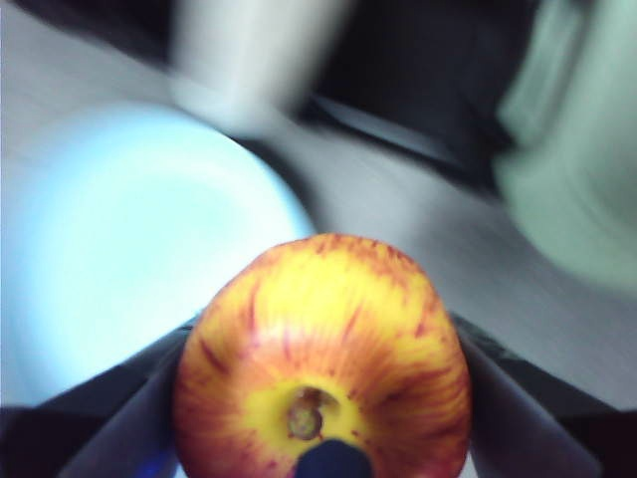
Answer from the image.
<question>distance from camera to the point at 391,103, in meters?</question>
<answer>Maybe 0.265 m.</answer>
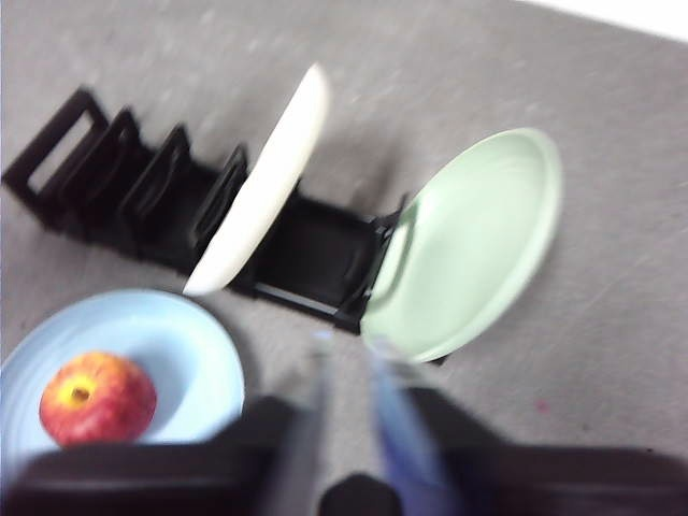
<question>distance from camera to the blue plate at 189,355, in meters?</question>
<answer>Maybe 0.419 m.</answer>
